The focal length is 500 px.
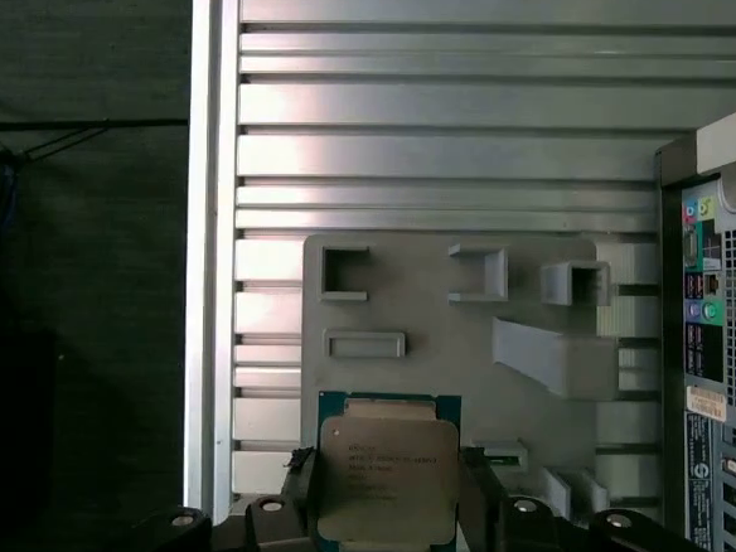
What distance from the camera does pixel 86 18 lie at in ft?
4.050

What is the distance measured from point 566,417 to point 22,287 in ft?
4.262

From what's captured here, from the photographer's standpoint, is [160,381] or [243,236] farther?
[160,381]

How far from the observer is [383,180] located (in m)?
0.380

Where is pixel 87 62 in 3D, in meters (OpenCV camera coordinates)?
(-0.709, -0.540, 1.231)

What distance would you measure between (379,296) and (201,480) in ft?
0.631

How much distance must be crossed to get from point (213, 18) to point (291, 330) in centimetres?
24.9

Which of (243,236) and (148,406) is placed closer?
(243,236)

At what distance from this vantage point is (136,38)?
1.232 metres

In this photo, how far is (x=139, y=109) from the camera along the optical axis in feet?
4.024

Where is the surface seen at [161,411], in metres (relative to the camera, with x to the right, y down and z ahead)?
(-0.497, 0.327, 1.194)

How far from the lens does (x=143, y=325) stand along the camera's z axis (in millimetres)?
1199

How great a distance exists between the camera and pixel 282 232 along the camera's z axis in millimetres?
380

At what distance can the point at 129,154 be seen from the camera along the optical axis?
1.218 m

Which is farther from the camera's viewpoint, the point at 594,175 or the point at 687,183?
the point at 594,175

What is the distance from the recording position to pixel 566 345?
0.233m

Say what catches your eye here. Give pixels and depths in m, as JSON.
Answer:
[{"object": "cpu", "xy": [388, 485], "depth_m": 0.153}]

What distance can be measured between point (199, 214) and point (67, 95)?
1.138 m
